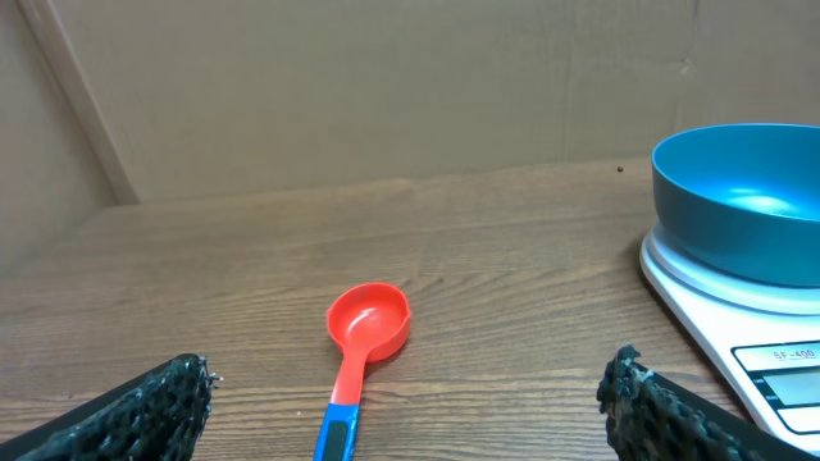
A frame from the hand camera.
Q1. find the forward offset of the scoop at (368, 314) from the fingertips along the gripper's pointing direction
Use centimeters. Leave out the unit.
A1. 21.1

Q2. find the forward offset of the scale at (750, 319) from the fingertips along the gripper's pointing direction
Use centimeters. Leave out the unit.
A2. 15.2

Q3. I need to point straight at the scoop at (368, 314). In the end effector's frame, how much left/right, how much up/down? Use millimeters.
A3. left: 36, down: 143

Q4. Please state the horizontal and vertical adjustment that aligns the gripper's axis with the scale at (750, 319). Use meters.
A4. right: 0.227, down: 0.102

